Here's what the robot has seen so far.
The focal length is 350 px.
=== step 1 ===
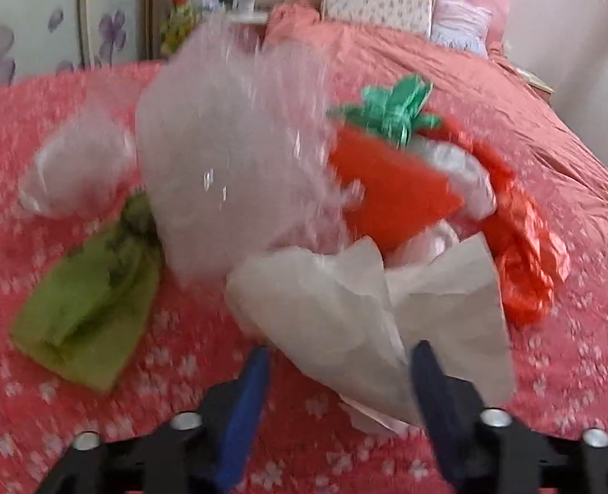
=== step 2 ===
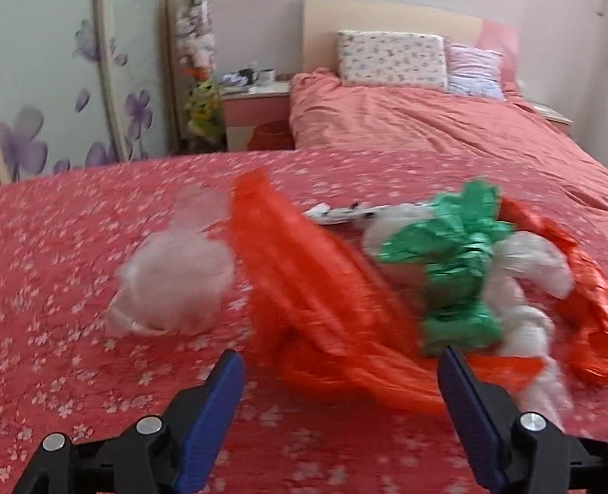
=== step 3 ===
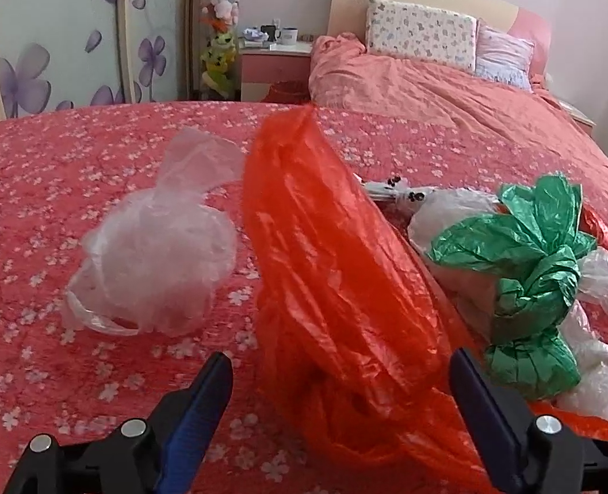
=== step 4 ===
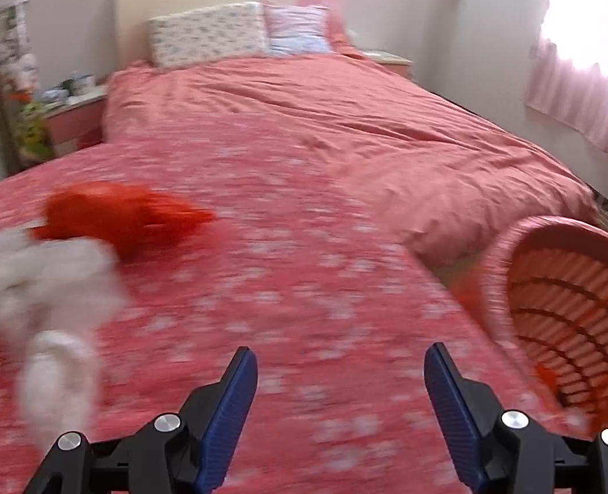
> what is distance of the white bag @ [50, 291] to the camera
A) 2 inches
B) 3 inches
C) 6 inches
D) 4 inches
C) 6 inches
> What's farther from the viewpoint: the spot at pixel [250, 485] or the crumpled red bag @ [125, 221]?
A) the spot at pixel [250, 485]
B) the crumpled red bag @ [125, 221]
B) the crumpled red bag @ [125, 221]
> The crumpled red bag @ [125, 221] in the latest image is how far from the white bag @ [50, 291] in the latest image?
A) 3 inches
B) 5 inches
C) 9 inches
A) 3 inches
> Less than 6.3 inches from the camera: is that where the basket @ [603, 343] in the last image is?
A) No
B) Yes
A) No
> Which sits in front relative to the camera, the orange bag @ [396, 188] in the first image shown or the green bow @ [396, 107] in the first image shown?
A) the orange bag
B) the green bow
A) the orange bag
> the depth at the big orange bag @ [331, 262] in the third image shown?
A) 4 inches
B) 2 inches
A) 4 inches
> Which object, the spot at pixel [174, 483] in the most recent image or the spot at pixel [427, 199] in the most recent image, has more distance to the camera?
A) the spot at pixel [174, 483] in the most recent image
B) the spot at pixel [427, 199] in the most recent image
B) the spot at pixel [427, 199] in the most recent image
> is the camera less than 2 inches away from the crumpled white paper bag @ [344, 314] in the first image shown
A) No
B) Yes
A) No
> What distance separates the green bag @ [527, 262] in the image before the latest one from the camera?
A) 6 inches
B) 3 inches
A) 6 inches
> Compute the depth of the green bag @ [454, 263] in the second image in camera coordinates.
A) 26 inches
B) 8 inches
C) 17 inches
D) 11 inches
B) 8 inches
